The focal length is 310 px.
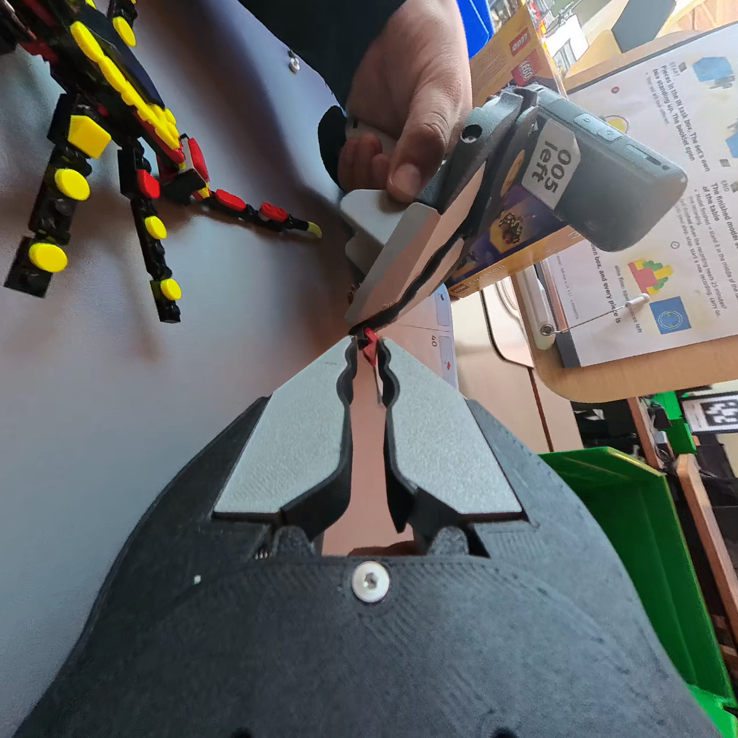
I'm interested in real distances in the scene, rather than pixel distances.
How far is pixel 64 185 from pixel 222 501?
10.7cm

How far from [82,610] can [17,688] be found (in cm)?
1.8

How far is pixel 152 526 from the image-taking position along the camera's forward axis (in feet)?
0.20

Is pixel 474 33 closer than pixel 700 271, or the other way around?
pixel 700 271

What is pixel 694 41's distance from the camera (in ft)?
0.98

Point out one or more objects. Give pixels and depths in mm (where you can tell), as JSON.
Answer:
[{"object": "printed instruction board", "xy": [688, 261], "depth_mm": 283}, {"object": "green plastic bin", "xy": [626, 557]}]

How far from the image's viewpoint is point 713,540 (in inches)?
44.84

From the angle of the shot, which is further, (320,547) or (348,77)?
(348,77)

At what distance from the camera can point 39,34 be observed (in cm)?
9.0

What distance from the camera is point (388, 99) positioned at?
0.18 m

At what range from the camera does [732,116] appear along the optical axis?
0.28m

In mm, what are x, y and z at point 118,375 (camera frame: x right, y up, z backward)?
(-96, -2, -119)

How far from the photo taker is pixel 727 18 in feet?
12.13

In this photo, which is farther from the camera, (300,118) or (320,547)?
(300,118)

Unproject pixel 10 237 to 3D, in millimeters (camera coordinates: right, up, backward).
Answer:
(-125, 46, -108)

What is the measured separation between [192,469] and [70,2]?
0.444 ft

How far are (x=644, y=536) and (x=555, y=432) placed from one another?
0.480ft

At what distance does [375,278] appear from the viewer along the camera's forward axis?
0.14m
